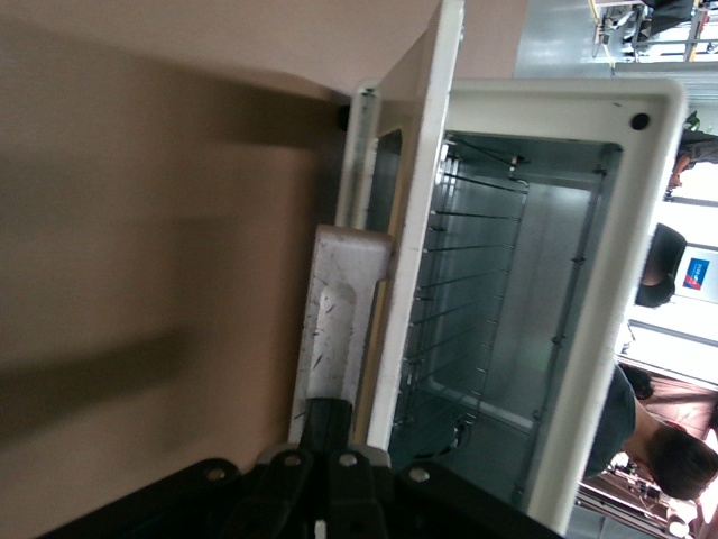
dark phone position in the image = No dark phone in view.
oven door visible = Yes.
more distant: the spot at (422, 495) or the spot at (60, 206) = spot at (60, 206)
